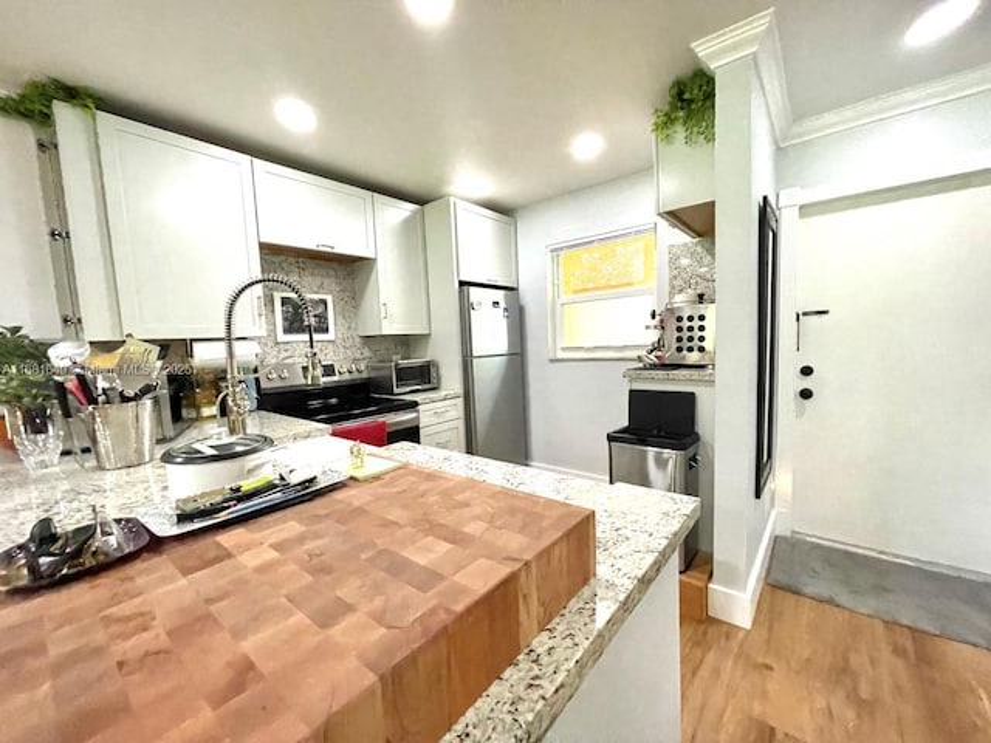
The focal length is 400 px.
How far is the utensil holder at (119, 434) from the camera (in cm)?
120.0
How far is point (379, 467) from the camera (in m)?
0.87
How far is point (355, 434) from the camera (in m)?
1.97
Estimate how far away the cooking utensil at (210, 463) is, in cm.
76.6
